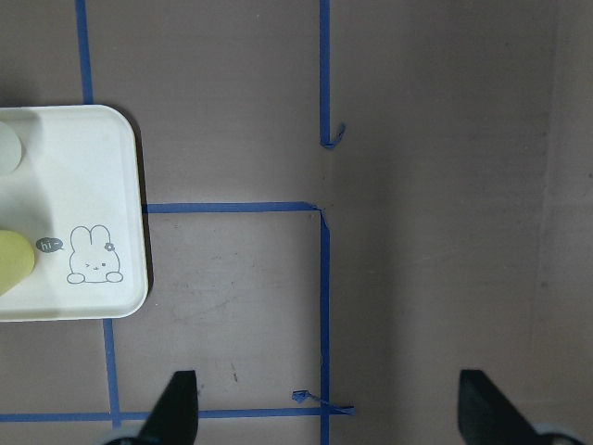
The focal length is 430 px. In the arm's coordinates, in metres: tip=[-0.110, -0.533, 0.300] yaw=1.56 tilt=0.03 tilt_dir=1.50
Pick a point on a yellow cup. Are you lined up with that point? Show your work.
Yellow cup: pixel (17, 255)
Where the gripper would land: (303, 244)
Offset right in the picture ~ -0.284 m
Offset up in the picture ~ 0.003 m
Picture right, in the arm's axes = (cos(yaw), sin(yaw)) = (cos(1.56), sin(1.56)) = (0.011, 1.000)
Picture up, in the arm's axes = (-sin(yaw), cos(yaw)) = (-1.000, 0.011)
Move = offset right * picture right + offset up * picture up = -0.284 * (0.011, 1.000) + 0.003 * (-1.000, 0.011) = (-0.006, -0.284) m
Goal = tip + move = (-0.110, -0.533) + (-0.006, -0.284) = (-0.116, -0.817) m
Length of the move = sqrt((-0.006)**2 + (-0.284)**2) = 0.284 m
Lined up (within 0.02 m)? 0.284 >= 0.02, so no
